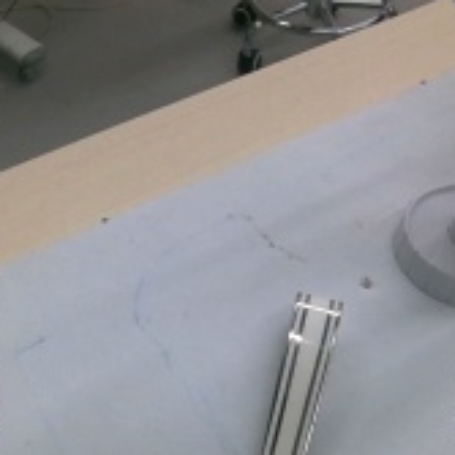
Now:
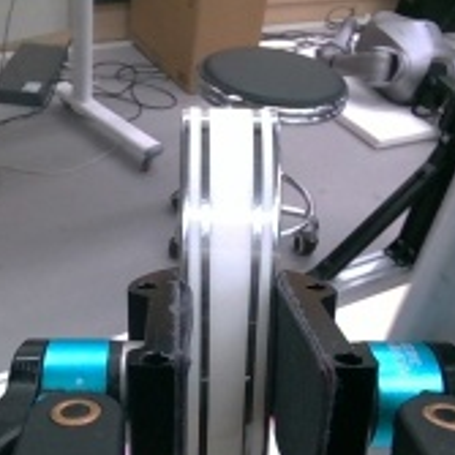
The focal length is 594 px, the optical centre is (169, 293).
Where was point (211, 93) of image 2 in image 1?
out of view
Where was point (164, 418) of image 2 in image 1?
moved
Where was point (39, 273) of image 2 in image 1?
[110, 105]
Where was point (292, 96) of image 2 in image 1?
out of view
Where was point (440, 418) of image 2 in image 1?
on the gripper
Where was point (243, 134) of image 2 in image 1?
out of view
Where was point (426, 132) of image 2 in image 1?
out of view
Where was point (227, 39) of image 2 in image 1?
out of view
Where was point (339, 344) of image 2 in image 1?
on the gripper
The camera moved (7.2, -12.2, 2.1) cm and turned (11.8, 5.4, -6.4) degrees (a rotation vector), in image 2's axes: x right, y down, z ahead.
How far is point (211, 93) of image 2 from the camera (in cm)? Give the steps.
Same point in image 1: out of view, so can't triangulate
Depth: about 118.3 cm
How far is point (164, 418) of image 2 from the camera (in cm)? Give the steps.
Same point in image 1: it moved, so can't triangulate
Depth: about 7.7 cm
